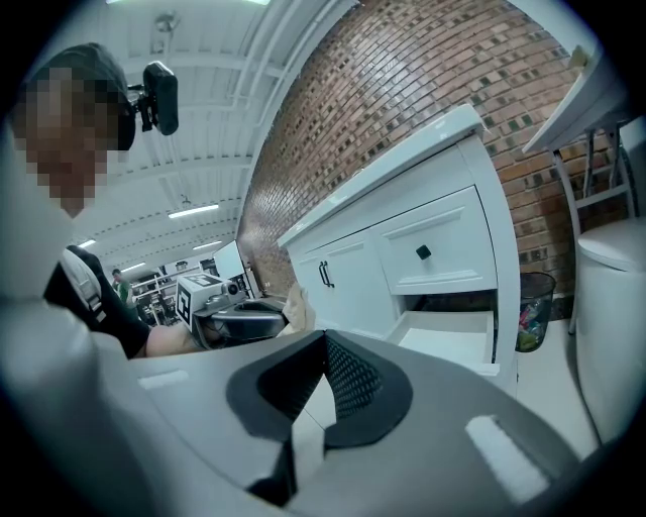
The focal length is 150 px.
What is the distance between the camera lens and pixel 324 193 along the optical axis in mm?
1279

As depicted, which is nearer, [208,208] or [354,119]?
[354,119]

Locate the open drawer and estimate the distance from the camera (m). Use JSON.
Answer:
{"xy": [449, 339], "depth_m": 0.311}

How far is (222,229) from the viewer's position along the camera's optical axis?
14.519 ft

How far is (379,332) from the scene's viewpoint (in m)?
0.528

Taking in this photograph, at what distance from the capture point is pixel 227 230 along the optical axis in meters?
4.566

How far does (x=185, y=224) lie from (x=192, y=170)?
2225 mm

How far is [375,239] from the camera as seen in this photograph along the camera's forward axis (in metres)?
0.444

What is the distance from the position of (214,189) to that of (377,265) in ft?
13.564

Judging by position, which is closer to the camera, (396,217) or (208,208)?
(396,217)

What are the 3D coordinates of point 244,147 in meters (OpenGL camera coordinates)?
(-1.500, 2.053, -2.315)

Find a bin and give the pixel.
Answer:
(531, 308)

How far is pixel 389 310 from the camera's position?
46.9 centimetres

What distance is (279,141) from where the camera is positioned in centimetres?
166.5

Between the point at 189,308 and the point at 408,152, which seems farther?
the point at 408,152

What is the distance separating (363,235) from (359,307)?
0.286m

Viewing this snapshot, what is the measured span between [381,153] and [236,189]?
3772mm

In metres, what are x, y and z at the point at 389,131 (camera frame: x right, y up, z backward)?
(0.366, 0.712, -0.684)

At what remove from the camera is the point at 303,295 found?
0.164 meters
